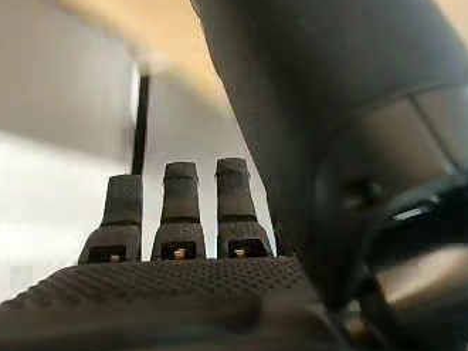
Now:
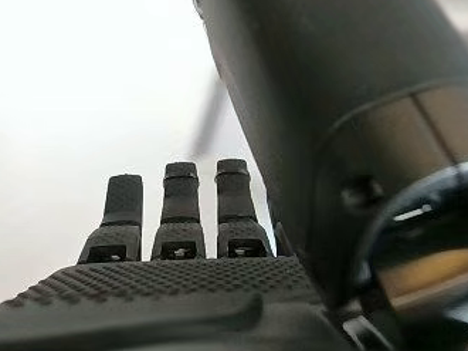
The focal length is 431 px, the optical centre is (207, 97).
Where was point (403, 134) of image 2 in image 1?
on the gripper
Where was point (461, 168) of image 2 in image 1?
on the gripper
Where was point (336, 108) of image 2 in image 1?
on the gripper
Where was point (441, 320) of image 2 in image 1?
on the gripper
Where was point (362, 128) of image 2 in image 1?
on the gripper
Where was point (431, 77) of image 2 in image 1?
on the gripper
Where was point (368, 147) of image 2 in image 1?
on the gripper
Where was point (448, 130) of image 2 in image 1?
on the gripper
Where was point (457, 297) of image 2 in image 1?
on the gripper
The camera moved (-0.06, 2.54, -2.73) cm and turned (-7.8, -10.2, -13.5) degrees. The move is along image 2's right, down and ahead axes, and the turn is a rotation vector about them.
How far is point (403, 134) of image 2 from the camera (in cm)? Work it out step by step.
In image 1: it moves with the camera, so can't triangulate
Estimated depth: about 4.7 cm
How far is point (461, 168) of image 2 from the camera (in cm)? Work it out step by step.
In image 1: it moves with the camera, so can't triangulate
Estimated depth: about 4.5 cm
